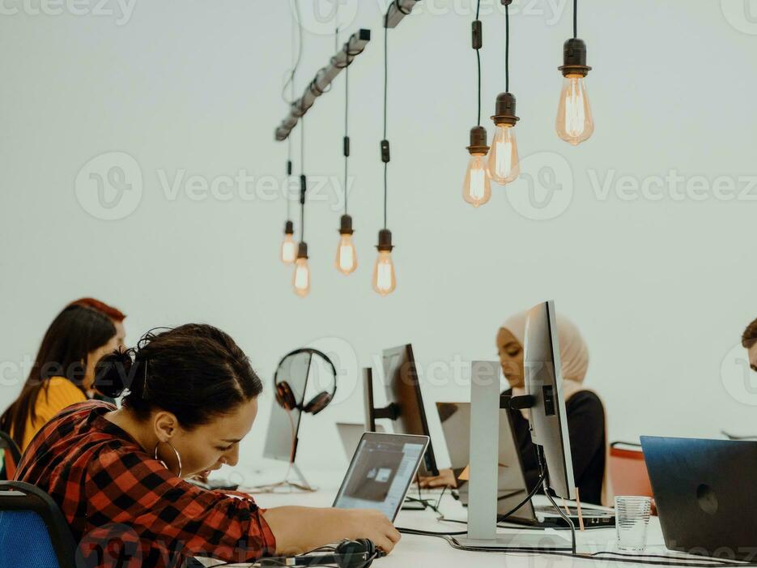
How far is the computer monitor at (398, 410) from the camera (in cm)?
296.3
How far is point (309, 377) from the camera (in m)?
3.838
